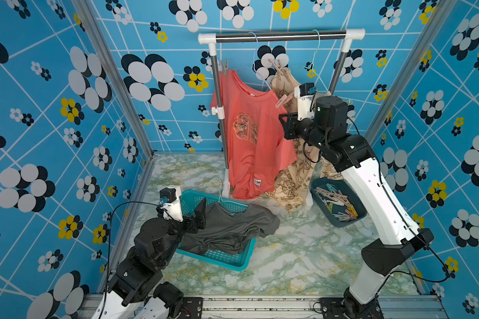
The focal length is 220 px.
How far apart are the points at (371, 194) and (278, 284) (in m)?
0.522
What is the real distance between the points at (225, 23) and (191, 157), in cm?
66.0
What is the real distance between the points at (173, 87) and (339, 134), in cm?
76.2
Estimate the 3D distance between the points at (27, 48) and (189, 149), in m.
0.768
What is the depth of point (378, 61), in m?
0.882
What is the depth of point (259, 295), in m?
0.788
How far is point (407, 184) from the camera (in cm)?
92.4
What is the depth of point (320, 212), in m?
0.992
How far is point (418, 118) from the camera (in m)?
0.861
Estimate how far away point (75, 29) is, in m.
0.716
